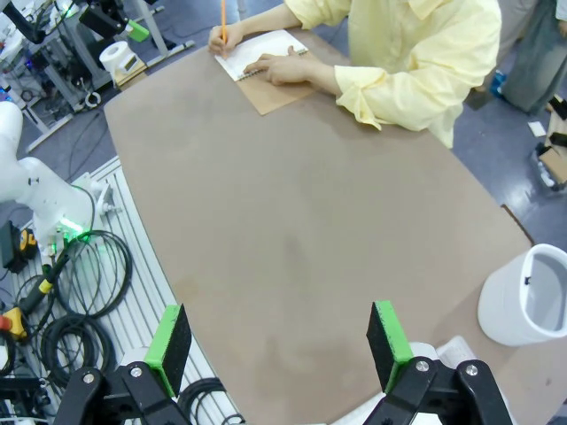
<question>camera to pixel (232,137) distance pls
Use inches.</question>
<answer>approx. 25.7 inches</answer>
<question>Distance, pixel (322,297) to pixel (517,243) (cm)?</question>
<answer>approx. 39.3 centimetres</answer>
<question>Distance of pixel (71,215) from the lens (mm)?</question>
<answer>approx. 701 millimetres</answer>
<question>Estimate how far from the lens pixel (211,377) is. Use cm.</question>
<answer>approx. 59.8 centimetres</answer>
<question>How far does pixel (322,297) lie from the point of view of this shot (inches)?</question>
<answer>approx. 19.8 inches</answer>
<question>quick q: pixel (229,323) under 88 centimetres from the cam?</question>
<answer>yes</answer>
